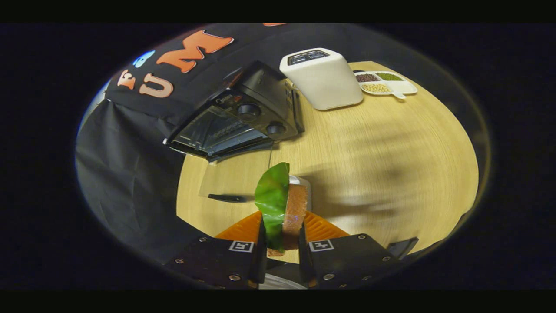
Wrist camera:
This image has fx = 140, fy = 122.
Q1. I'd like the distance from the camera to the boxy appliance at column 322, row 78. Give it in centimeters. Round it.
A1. Approximately 19 centimeters.

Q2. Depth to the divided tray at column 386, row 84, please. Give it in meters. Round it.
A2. Roughly 0.20 meters from the viewpoint.

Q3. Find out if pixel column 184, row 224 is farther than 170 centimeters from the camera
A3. no

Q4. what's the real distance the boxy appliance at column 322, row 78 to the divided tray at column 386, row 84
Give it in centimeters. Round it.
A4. It's about 17 centimeters.

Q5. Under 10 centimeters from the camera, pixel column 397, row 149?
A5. no

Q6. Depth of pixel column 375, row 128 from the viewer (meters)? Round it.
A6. The depth is 0.21 meters.

